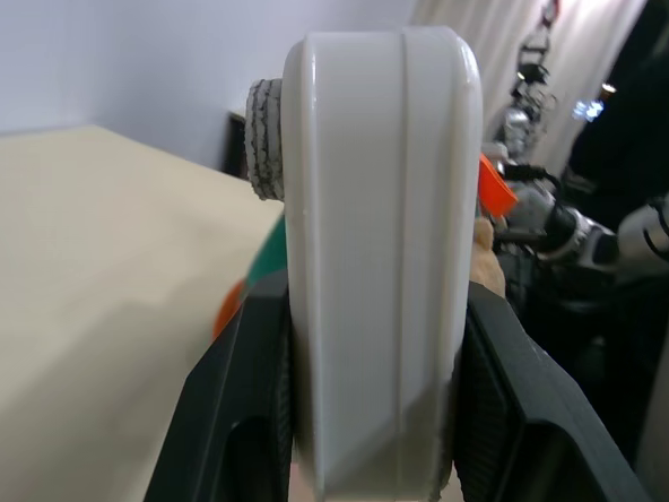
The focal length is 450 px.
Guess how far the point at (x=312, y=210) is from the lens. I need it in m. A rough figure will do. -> 0.06 m
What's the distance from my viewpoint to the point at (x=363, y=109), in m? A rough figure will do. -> 0.06 m
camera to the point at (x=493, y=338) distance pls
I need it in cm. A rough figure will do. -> 7 cm
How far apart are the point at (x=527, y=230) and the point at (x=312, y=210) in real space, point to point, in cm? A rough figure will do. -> 39 cm
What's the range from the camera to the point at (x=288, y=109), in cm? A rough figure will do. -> 7 cm
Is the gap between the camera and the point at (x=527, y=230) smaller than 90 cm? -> Yes
